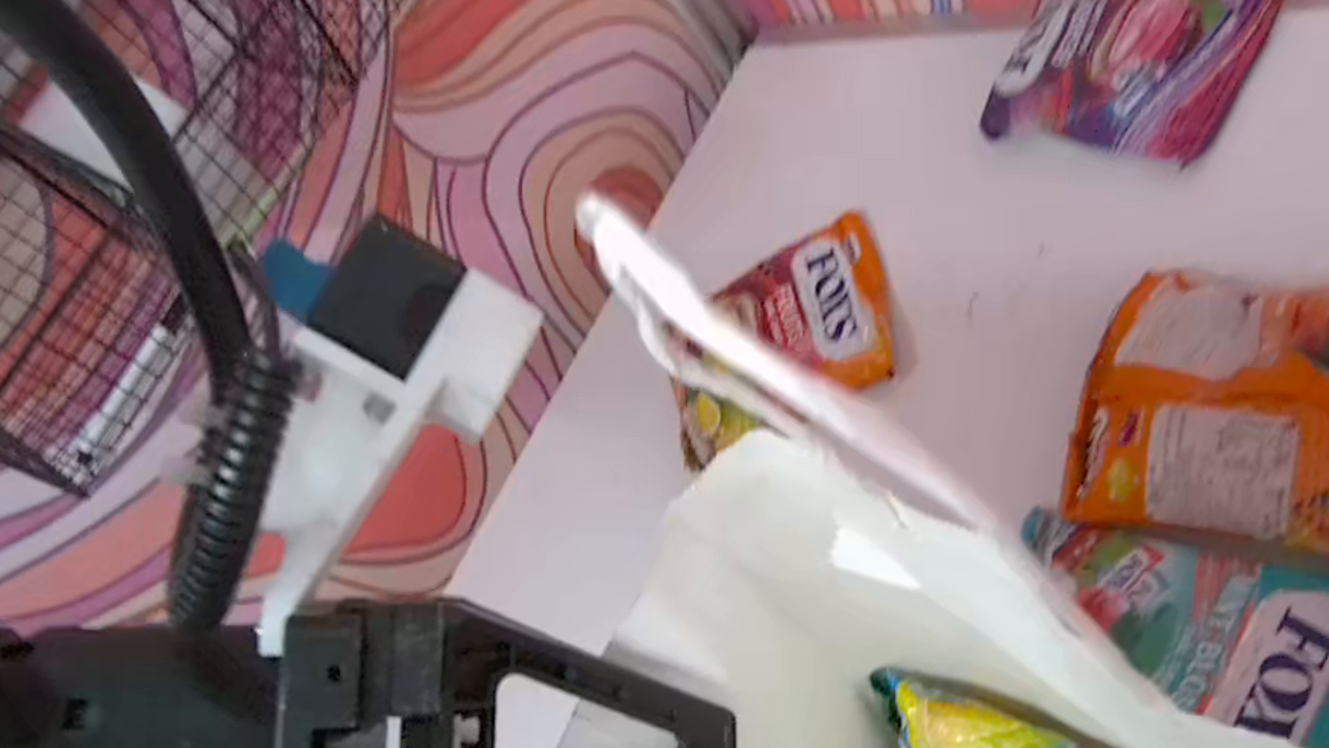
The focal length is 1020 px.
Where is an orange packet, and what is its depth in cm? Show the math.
Location: (1244, 407)
Edges: (1233, 535), (1276, 290)
Size in pixels = sqrt((1276 - 1233)**2 + (535 - 290)**2) = 249 px
Real size ~ 11.0 cm
Depth = focal length * real size / size in pixels = 1020 * 11.0 / 249 = 45.1 cm
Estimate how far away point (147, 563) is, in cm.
63.8
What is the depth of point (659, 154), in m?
0.873
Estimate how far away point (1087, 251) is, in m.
0.569
